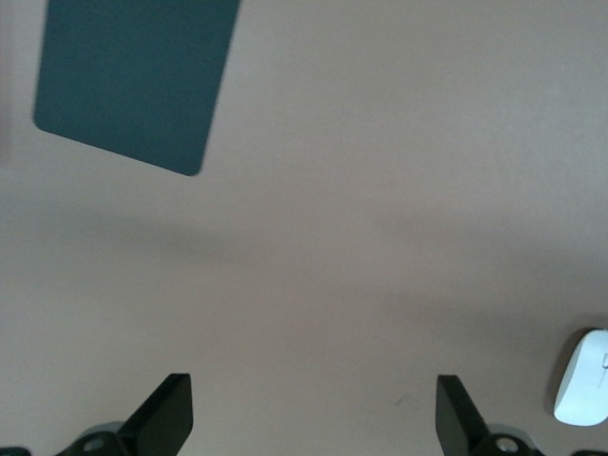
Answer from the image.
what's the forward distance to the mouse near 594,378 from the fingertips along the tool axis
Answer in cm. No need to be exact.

It's 25 centimetres.

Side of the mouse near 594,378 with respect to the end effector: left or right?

Easy: right.

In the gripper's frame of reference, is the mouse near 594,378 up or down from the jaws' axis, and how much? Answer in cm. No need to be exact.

It's 10 centimetres down in the gripper's frame.

